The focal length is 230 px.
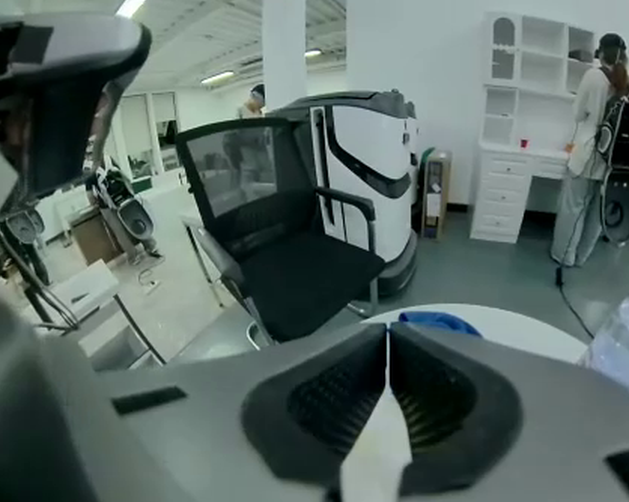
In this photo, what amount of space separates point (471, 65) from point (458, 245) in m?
1.586

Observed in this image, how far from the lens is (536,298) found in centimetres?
91.9

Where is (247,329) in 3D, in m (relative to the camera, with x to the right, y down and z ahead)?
(-0.373, 0.428, 1.279)

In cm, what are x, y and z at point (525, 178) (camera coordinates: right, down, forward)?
(142.8, -46.9, 104.9)

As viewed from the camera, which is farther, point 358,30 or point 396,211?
point 358,30

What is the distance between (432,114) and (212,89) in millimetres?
5921

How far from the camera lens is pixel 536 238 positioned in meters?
1.302

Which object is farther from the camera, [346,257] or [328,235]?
[328,235]

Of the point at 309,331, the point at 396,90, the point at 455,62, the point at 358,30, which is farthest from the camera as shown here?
the point at 358,30

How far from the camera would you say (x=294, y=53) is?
125.7cm

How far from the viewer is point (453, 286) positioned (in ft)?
3.921

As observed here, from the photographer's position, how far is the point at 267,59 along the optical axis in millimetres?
1316

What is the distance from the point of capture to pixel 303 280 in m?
0.824

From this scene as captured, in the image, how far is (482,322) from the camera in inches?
11.11

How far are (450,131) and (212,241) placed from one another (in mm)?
2027

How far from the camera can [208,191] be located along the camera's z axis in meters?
0.802

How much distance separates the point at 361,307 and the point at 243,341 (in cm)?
66.5

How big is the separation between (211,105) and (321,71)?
10.442 feet

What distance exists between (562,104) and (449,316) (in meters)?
2.216

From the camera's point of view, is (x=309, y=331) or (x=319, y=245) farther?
(x=319, y=245)

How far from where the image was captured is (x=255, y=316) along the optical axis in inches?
25.43

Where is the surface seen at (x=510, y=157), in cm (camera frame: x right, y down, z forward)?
(129.2, -61.3, 104.7)

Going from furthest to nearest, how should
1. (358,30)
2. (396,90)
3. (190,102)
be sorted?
(190,102), (358,30), (396,90)
